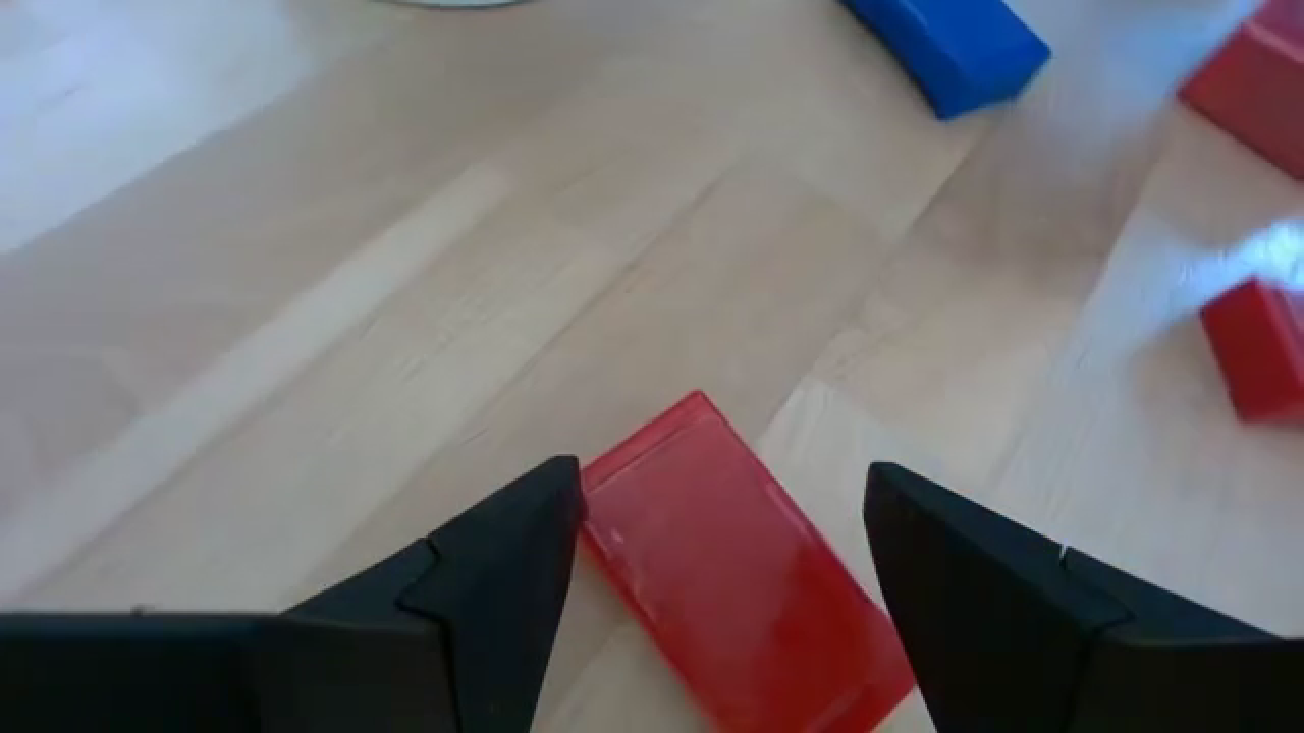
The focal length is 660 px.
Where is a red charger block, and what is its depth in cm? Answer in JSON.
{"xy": [771, 632], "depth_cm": 11.3}
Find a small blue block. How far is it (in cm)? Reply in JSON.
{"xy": [970, 53], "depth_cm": 18.5}
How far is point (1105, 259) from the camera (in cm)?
17.9
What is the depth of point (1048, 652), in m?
0.06
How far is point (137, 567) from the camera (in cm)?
11.1
